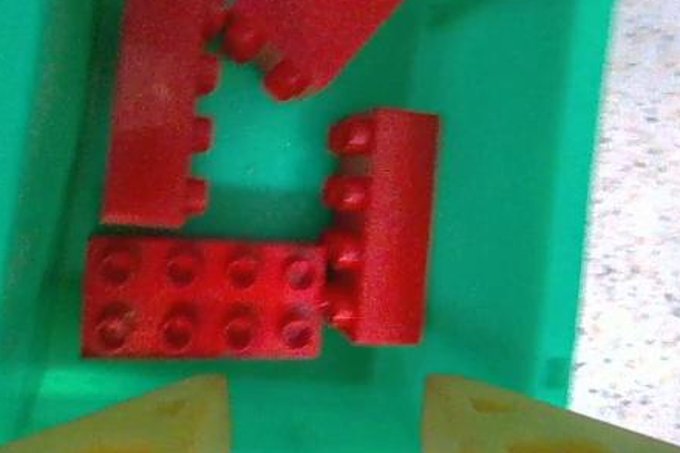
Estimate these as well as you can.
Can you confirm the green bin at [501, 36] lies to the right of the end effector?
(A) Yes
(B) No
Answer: (A)
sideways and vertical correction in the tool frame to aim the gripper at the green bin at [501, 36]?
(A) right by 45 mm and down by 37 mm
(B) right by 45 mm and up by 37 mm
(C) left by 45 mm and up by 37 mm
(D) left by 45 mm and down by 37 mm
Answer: (B)
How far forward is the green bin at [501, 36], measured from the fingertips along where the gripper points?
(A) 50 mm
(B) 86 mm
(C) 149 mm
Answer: (B)
